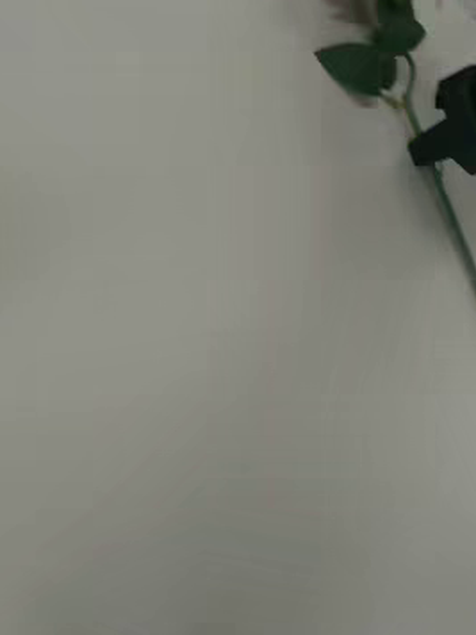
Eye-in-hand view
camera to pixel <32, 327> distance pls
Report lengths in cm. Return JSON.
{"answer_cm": 32.3}
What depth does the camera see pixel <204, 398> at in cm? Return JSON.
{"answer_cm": 36.8}
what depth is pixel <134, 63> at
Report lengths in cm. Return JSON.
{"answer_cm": 39.2}
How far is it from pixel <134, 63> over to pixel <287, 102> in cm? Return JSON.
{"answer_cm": 11.1}
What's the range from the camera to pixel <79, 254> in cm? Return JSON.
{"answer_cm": 34.6}
